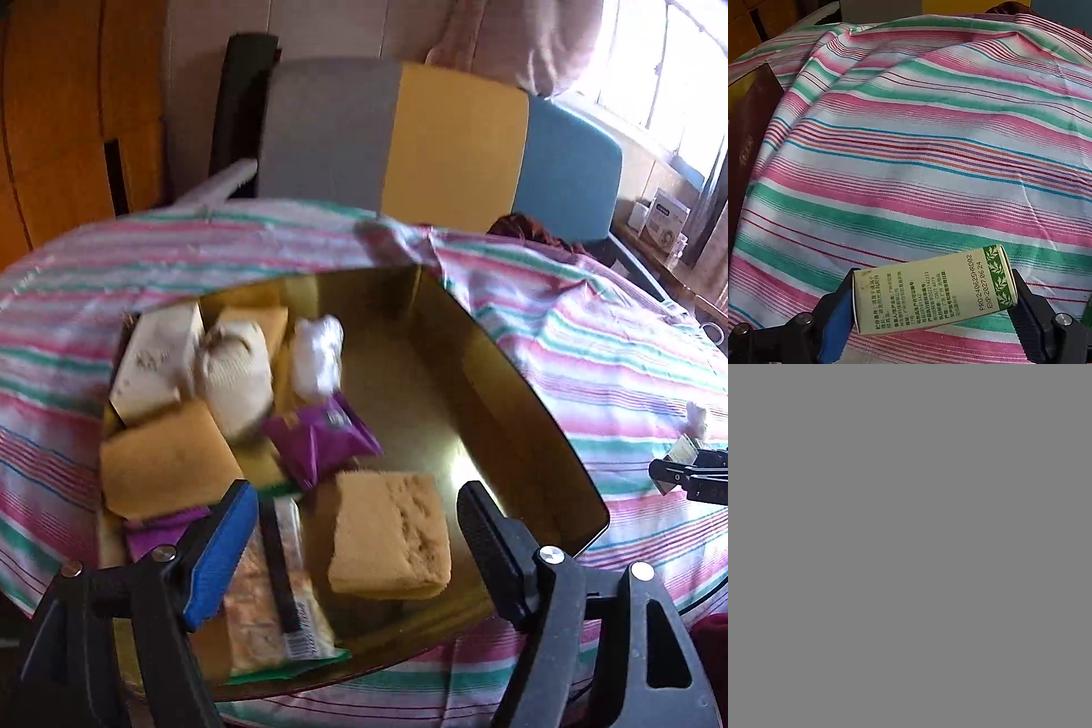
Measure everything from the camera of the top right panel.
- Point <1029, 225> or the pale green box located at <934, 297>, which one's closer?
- The pale green box located at <934, 297>.
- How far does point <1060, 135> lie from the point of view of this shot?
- 17.8 cm.
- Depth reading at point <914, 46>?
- 28.3 cm.
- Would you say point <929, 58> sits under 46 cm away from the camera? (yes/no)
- Yes.
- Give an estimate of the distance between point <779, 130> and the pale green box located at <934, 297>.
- 22.3 cm.
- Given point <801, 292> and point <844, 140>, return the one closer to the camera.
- Point <801, 292>.
